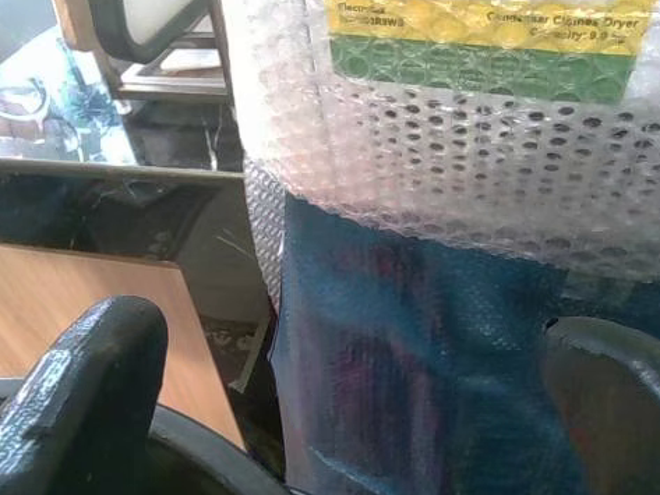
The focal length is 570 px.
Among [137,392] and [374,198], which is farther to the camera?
[374,198]

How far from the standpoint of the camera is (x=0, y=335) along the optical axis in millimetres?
708

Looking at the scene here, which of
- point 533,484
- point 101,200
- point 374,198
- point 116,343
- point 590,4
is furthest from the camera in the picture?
point 101,200

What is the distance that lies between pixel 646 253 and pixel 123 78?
1.329 ft

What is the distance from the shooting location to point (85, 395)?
2.63 inches

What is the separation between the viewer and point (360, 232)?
24.5cm

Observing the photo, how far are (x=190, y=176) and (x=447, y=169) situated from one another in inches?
10.08

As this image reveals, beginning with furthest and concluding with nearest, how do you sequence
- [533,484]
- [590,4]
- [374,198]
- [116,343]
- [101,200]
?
[101,200]
[533,484]
[374,198]
[590,4]
[116,343]

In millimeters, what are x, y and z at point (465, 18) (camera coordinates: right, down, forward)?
(35, -59, 151)

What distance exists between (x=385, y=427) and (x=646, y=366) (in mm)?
279

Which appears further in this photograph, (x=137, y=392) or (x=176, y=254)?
(x=176, y=254)

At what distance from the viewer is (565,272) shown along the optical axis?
8.29 inches

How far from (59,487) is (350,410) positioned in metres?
0.307

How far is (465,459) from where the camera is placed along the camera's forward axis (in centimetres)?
31.0

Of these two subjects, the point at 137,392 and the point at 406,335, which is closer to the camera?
the point at 137,392

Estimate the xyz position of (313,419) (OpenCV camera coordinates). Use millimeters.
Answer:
(-12, 119, 388)

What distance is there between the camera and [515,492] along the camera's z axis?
30.5cm

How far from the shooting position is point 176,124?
1.475ft

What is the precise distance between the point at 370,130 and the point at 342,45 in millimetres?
32

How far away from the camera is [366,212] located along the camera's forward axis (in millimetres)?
228

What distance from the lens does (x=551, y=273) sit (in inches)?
8.42

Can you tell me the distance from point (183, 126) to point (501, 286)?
305 mm

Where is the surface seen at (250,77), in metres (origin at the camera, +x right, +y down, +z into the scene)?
(-0.030, -0.063, 0.213)
